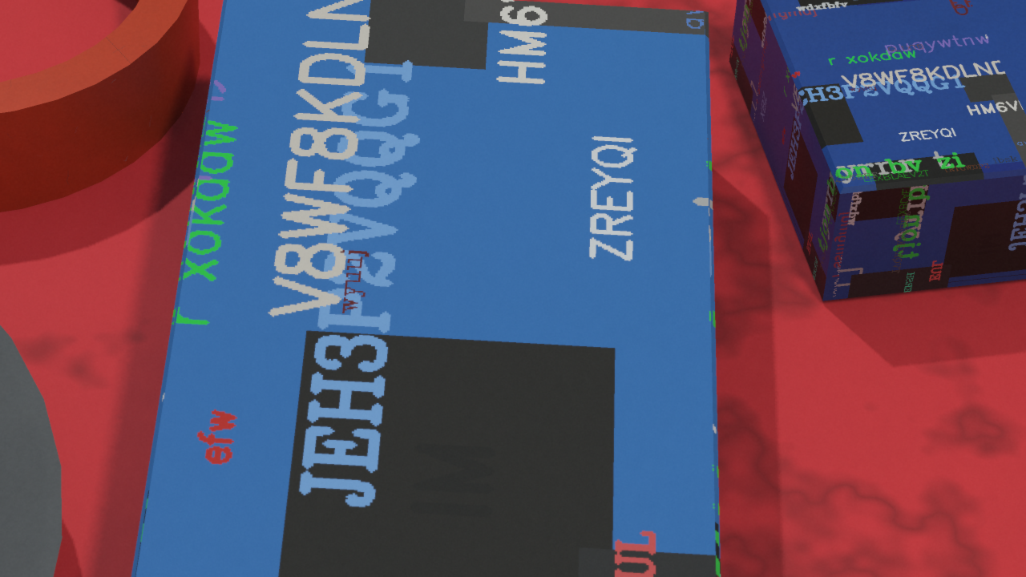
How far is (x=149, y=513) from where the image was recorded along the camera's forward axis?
18.95 inches

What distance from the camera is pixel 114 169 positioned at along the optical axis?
0.589 m

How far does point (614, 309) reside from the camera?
0.519 metres

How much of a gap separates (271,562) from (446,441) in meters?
0.037

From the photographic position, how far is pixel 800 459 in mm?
545

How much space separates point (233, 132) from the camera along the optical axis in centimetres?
54.7

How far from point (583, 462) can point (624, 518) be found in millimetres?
13

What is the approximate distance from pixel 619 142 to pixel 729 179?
0.172 ft

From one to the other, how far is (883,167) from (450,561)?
12.8 centimetres

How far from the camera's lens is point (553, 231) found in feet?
1.747

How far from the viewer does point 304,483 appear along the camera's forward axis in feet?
1.599

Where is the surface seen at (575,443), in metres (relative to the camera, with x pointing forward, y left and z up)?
(0.496, -0.010, -0.025)

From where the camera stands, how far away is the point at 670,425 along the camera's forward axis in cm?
50.0

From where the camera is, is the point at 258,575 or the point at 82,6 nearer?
the point at 258,575

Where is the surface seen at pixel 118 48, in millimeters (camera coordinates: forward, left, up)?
(579, 73, 45)

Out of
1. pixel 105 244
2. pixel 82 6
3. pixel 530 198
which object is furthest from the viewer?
pixel 82 6

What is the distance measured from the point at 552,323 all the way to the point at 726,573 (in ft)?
0.171

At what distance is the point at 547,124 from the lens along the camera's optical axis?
553 mm

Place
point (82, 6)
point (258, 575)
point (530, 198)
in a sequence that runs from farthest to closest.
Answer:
point (82, 6), point (530, 198), point (258, 575)

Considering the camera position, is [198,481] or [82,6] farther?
[82,6]

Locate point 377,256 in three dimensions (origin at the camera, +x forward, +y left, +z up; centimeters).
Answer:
(52.6, 2.3, 0.5)

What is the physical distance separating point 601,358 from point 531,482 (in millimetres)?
30
